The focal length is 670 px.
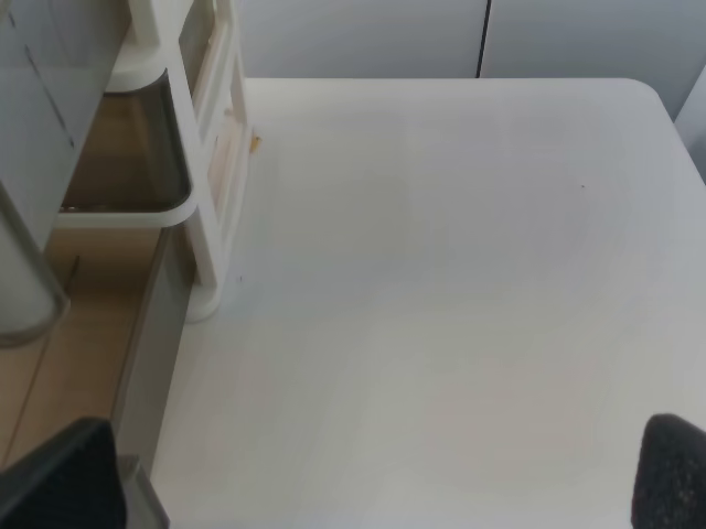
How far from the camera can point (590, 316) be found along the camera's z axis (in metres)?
0.406

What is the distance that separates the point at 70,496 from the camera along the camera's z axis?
3.63 inches

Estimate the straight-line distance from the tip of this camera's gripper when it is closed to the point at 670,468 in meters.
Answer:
0.048

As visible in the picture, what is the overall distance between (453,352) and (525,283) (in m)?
0.072

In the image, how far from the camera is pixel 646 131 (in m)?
0.526

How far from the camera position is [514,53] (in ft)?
2.034

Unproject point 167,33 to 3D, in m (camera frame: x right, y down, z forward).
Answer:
(-0.075, -0.093, 0.271)

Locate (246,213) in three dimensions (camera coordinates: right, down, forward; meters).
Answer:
(-0.074, -0.036, 0.457)

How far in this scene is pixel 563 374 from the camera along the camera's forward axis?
0.378 meters

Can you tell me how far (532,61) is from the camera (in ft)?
2.053

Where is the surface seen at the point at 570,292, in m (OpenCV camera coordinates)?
(0.133, 0.016, 0.418)

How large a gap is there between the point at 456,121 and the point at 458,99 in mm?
29

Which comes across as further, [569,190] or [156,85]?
[569,190]

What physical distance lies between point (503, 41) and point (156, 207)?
412 millimetres

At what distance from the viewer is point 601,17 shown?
59.7 centimetres

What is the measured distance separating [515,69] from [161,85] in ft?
1.438

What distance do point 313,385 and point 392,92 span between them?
278mm

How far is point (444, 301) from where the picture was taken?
41.1 cm

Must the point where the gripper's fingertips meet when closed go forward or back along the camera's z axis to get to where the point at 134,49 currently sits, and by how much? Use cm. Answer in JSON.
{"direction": "forward", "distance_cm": 14.4}

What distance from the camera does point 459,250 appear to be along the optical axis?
1.443 ft

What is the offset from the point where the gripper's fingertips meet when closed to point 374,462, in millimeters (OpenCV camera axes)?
(7, 70, 221)

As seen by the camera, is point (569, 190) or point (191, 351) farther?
point (569, 190)

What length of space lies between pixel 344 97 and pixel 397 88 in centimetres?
4.5

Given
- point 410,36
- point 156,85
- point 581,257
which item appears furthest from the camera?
point 410,36

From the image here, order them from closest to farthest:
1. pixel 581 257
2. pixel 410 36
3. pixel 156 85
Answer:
1. pixel 156 85
2. pixel 581 257
3. pixel 410 36

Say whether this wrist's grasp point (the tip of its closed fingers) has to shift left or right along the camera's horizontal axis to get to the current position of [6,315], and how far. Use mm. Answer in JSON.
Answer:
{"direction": "left", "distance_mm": 100}

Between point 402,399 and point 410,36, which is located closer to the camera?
point 402,399
